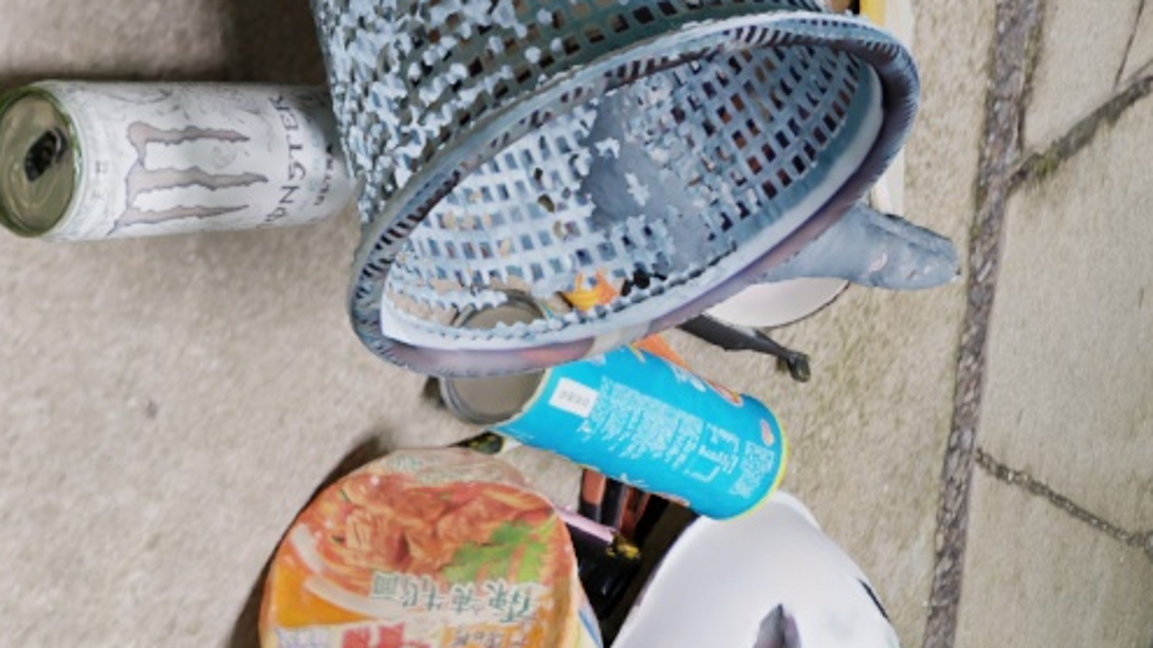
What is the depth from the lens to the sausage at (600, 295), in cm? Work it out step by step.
Edge pixels: (563, 292), (686, 366)
True size across the view: about 7.6 cm
Size in pixels = sqrt((686 - 563)^2 + (366 - 292)^2) = 144 px
Focal length: about 2140 px
Distance = focal length * true size / size in pixels = 2140 * 7.6 / 144 = 112.9 cm
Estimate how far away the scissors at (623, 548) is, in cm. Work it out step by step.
Edge pixels: (603, 476), (603, 646)
True size across the view: about 9.7 cm
Size in pixels = 646 - 476 = 170 px
Distance = focal length * true size / size in pixels = 2140 * 9.7 / 170 = 122.1 cm
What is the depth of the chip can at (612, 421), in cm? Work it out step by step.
Edge pixels: (437, 380), (758, 504)
True size across the view: about 17.6 cm
Size in pixels = sqrt((758 - 437)^2 + (504 - 380)^2) = 344 px
Distance = focal length * true size / size in pixels = 2140 * 17.6 / 344 = 109.5 cm
